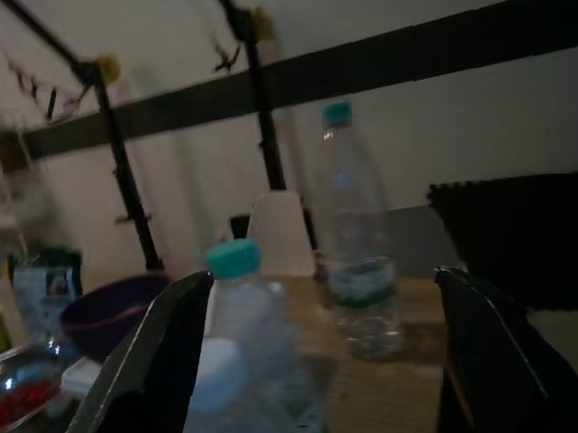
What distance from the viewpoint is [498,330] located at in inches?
3.00

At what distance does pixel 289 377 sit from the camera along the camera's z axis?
0.725 feet

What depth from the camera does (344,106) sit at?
0.35 metres

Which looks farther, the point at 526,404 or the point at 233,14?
the point at 233,14

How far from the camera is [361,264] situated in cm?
35.6

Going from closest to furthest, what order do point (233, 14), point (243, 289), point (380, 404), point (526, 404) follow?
point (526, 404)
point (243, 289)
point (380, 404)
point (233, 14)

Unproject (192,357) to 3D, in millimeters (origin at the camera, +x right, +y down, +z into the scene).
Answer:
(-22, 32, 86)

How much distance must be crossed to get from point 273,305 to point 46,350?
420mm

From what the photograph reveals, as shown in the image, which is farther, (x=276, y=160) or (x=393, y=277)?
(x=276, y=160)

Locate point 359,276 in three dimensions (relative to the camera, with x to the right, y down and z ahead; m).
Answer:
(0.066, 0.056, 0.361)

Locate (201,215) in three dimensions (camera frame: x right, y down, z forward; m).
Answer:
(-0.205, -0.004, 0.906)

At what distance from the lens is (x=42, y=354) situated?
1.585ft

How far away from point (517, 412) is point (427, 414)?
29.9cm

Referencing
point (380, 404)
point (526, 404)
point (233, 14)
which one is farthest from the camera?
point (233, 14)

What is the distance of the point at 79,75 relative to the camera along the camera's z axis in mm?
801

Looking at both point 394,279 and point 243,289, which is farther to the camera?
point 394,279

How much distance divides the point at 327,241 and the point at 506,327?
292mm

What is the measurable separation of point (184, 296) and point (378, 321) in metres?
0.33

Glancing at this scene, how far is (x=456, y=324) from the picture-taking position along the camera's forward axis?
9.4 cm

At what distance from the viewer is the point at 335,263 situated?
371 millimetres

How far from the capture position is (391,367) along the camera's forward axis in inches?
15.24

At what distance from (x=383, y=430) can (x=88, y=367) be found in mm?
269

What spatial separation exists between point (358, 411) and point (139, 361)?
318 mm
